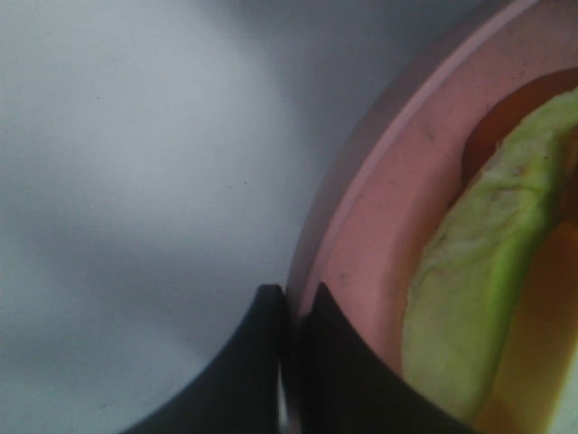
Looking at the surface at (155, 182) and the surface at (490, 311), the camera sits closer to the surface at (490, 311).
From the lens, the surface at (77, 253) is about 227 mm away.
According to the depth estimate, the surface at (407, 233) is 124 mm from the camera.
